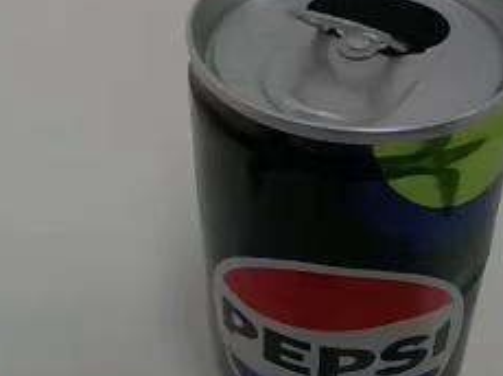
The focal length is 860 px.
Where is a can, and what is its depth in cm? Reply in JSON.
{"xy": [351, 154], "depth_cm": 11.5}
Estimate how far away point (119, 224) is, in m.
0.240
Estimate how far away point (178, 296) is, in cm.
22.1
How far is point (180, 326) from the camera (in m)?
0.214
